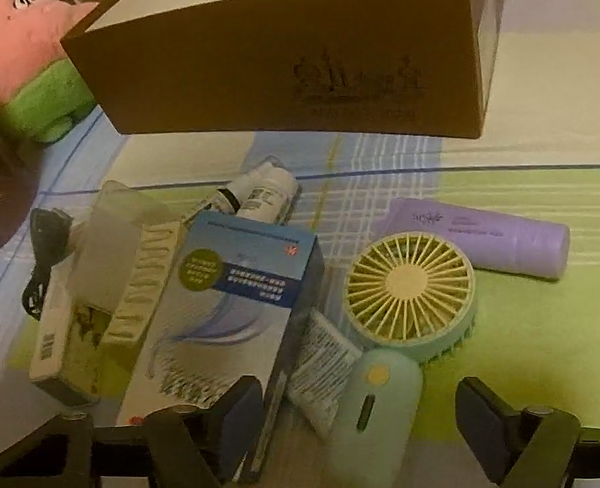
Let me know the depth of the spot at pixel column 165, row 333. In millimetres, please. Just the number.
220
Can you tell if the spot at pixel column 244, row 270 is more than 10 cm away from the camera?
Yes
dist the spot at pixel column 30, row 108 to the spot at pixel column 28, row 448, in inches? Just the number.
18.8
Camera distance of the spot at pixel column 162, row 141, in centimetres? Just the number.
42.9
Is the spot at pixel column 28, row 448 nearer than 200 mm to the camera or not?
Yes
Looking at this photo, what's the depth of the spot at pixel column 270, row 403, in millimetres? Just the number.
212
